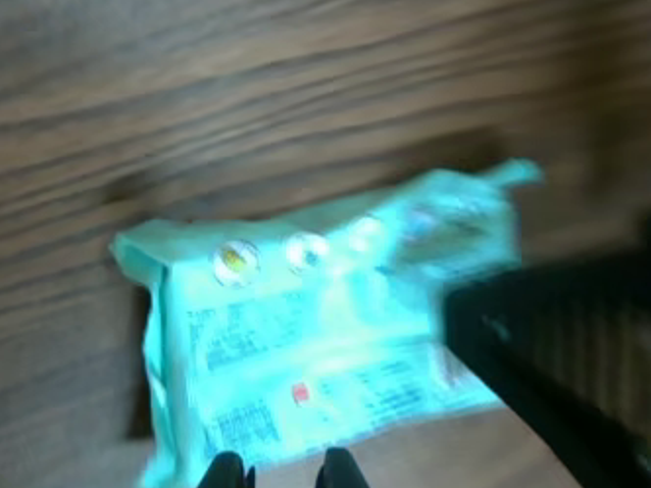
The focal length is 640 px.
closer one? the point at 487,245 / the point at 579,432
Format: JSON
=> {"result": "point at 579,432"}
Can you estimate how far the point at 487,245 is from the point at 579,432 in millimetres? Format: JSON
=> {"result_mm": 76}
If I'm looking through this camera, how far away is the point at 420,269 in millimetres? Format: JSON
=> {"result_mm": 184}
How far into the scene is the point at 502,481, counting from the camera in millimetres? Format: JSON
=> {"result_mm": 242}
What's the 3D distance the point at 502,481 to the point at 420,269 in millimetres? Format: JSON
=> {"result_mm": 107}
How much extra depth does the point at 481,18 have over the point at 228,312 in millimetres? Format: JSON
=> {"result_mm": 32}
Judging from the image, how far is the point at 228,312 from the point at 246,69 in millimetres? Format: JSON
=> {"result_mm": 67}
